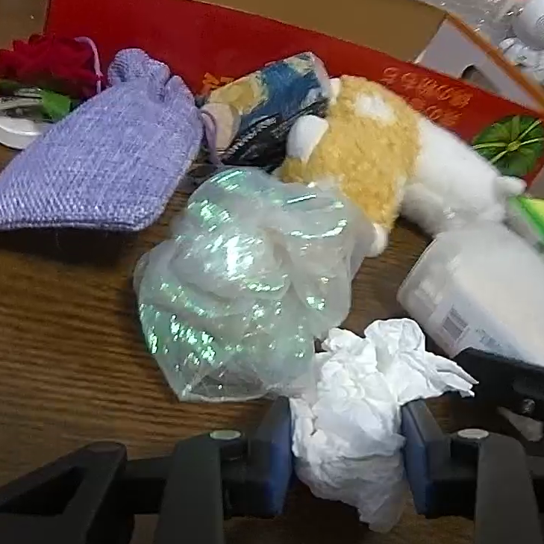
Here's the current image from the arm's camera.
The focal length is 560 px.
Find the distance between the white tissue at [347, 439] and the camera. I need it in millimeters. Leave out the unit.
140
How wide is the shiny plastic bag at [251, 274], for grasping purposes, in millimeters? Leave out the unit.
65
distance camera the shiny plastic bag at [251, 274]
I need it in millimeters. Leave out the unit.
152
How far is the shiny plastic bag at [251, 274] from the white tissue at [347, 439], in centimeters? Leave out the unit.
5.1
